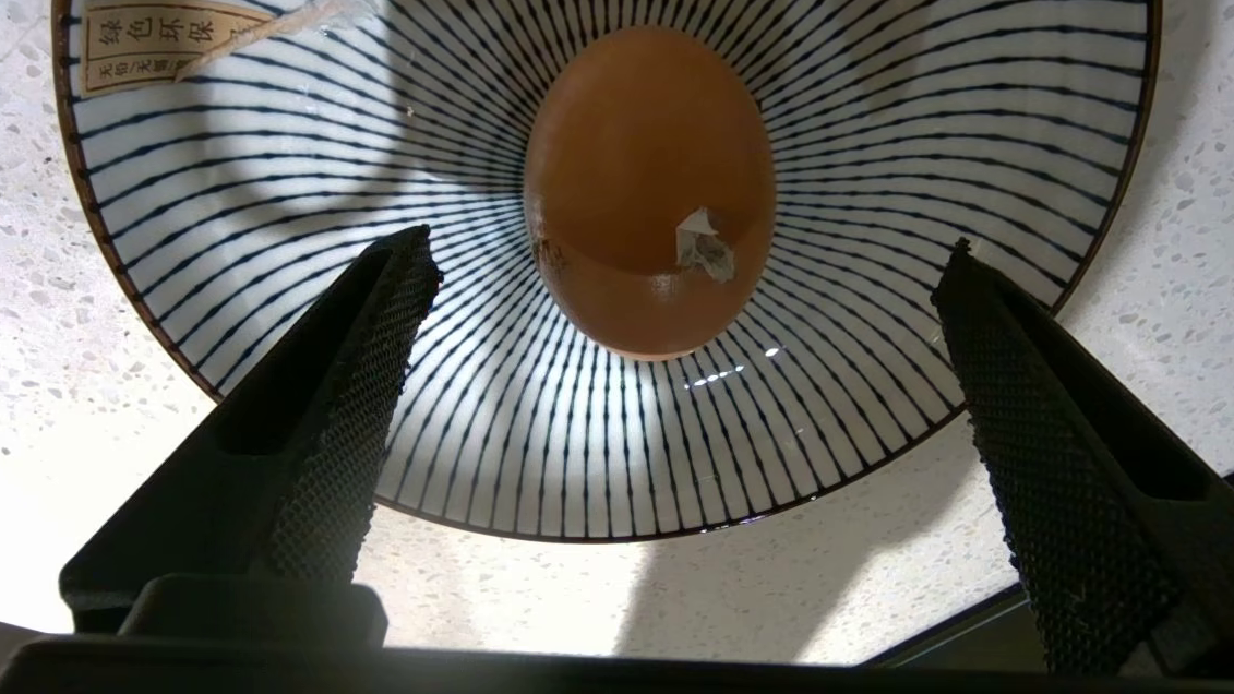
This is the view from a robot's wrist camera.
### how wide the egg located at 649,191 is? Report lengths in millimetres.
41 mm

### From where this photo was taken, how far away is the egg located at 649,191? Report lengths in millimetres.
106 mm

